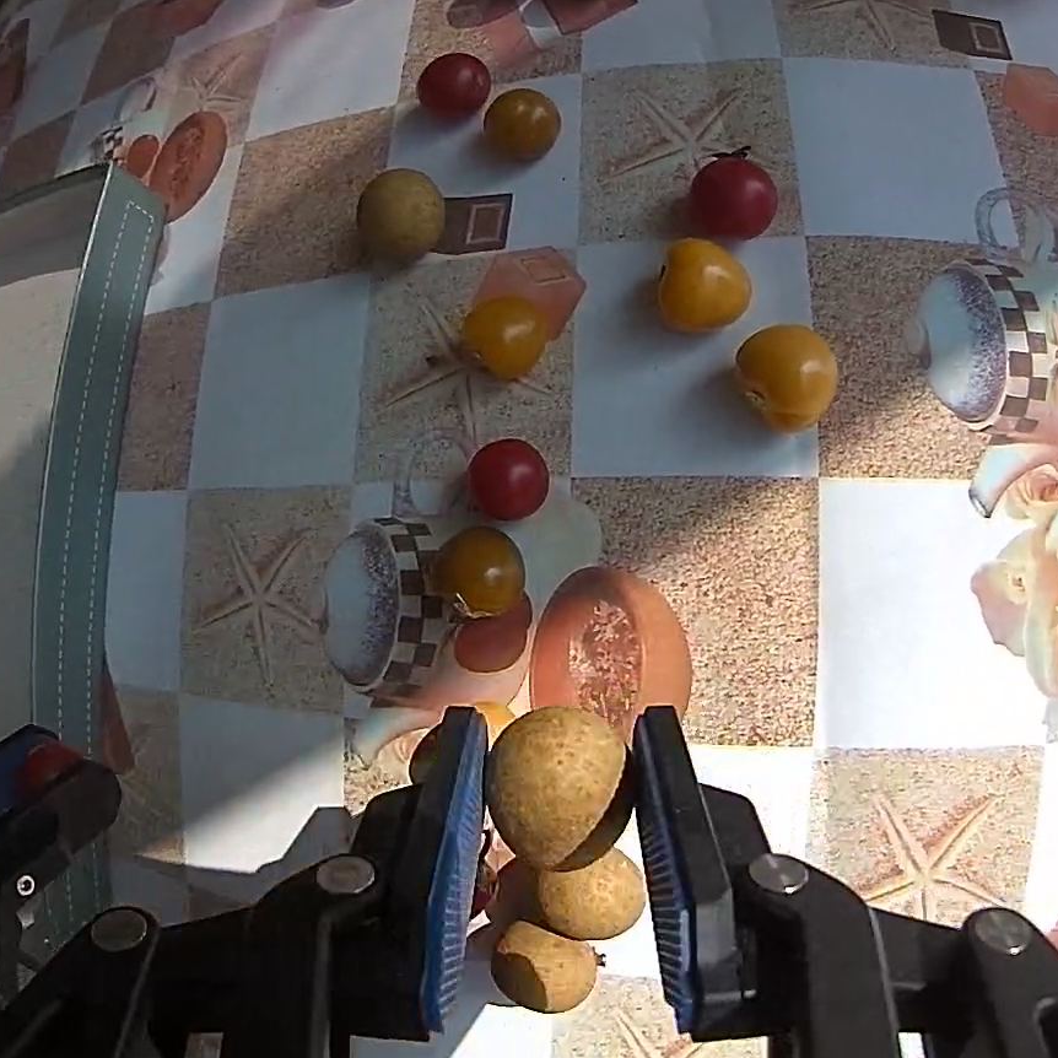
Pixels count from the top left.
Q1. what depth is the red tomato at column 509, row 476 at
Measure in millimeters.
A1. 182 mm.

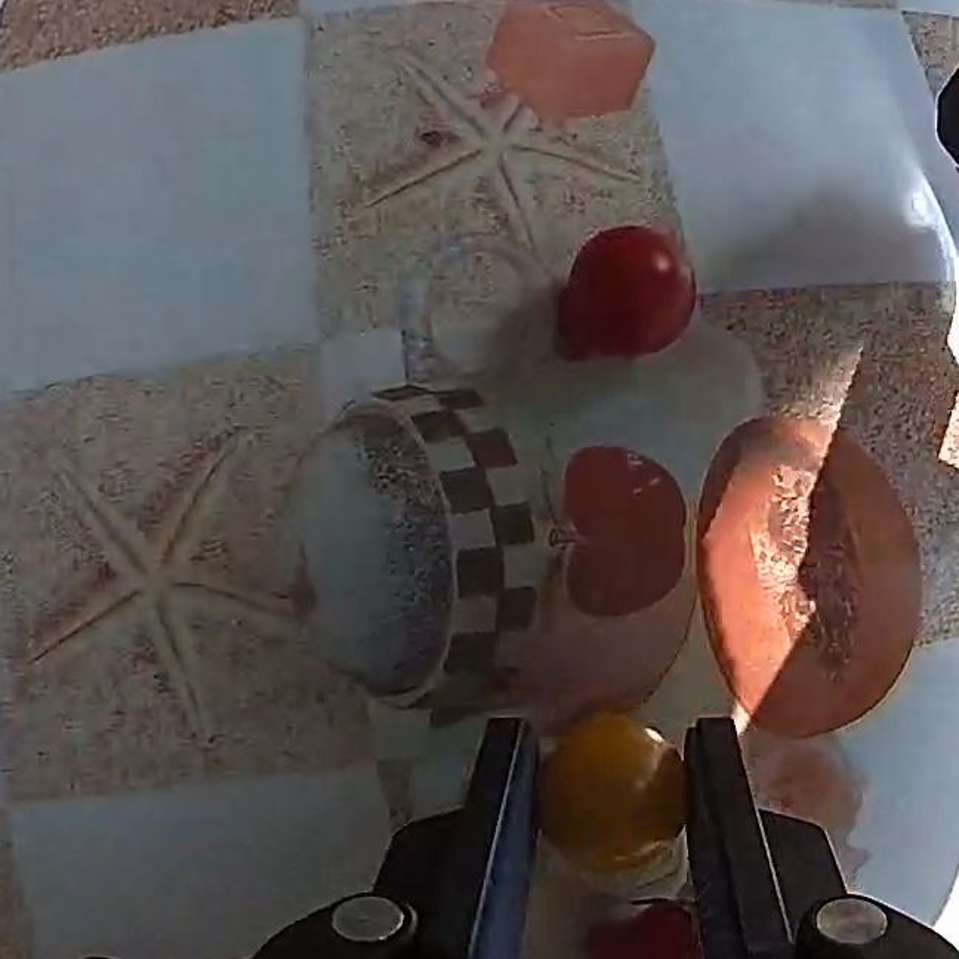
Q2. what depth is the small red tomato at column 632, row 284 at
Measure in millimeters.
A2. 135 mm.

